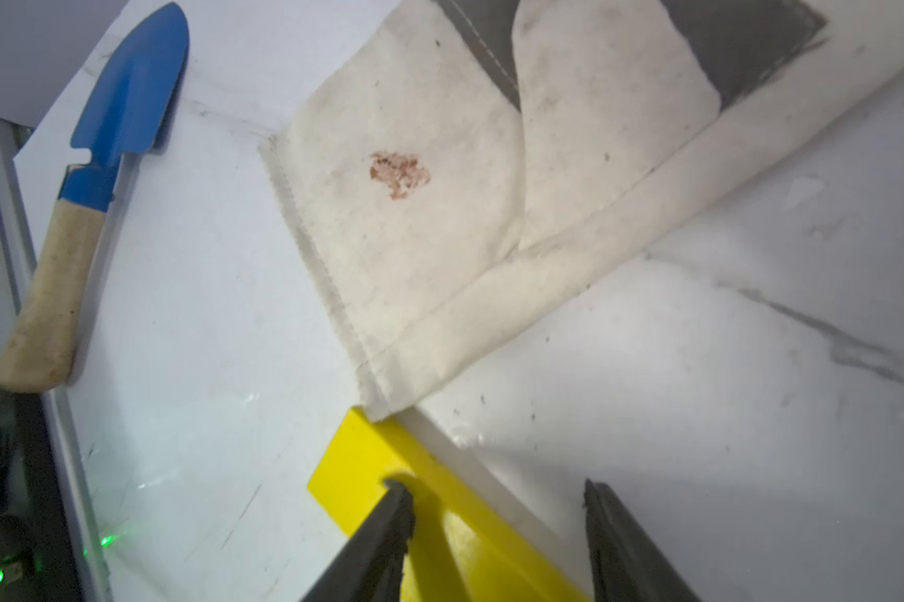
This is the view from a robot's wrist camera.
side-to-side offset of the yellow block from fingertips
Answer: left: 0.5 cm
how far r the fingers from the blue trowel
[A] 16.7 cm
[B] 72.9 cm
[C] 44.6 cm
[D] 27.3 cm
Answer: D
